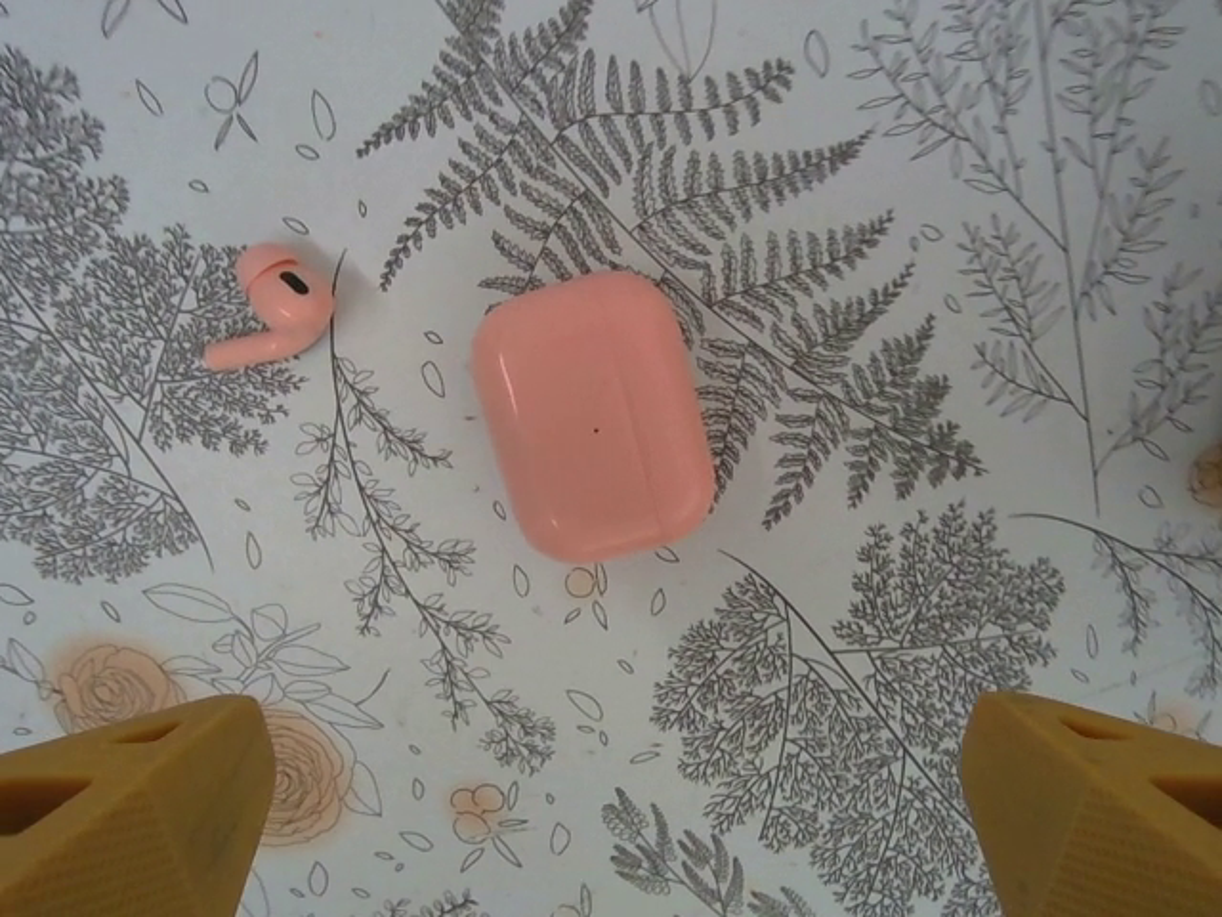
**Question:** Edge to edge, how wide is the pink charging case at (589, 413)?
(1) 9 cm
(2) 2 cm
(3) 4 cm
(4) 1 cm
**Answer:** (3)

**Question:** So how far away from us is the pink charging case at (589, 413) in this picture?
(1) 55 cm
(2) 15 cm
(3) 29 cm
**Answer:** (2)

